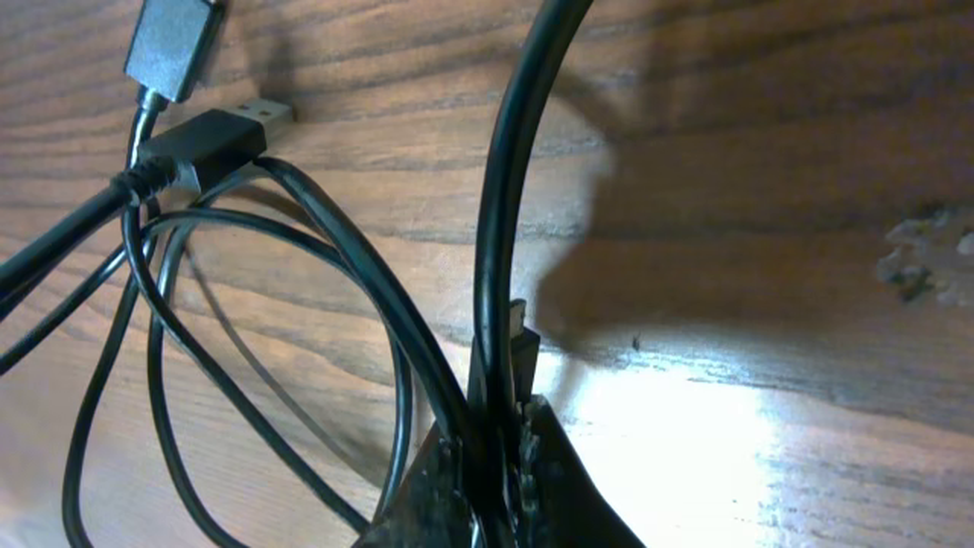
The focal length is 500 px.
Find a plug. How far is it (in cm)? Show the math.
Location: (180, 37)
Edges: (134, 30), (209, 55)
Size in the image = √((209 − 134)² + (55 − 30)²) = 79 px
True size ≈ 1.9 cm
Distance from the camera = focal length × true size ÷ size in the image = 500 × 1.9 ÷ 79 = 12.0 cm
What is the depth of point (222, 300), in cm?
16.3
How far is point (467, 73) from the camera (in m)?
0.097
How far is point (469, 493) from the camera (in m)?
0.083
